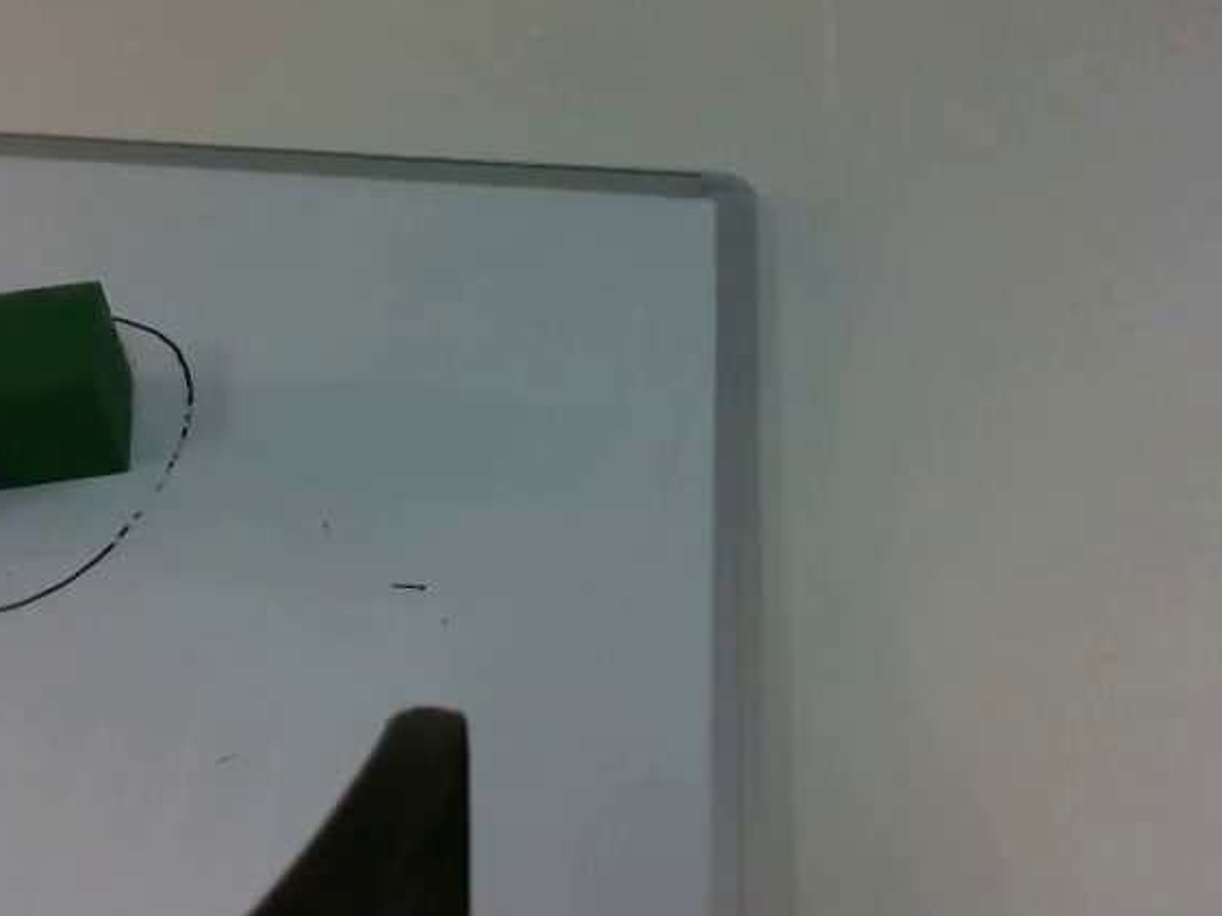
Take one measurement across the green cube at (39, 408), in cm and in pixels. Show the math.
Real size ~ 6.6 cm
Endpoints: (23, 291), (49, 480)
Size in pixels = sqrt((49 - 23)**2 + (480 - 291)**2) = 191 px
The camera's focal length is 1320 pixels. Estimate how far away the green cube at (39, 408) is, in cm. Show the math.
Depth = focal length * real size / size in pixels = 1320 * 6.6 / 191 = 45.6 cm
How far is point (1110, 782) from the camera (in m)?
0.395
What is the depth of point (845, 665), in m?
0.420
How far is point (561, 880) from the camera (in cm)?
37.4
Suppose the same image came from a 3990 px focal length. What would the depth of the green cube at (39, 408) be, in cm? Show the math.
Depth = focal length * real size / size in pixels = 3990 * 6.6 / 191 = 137.9 cm
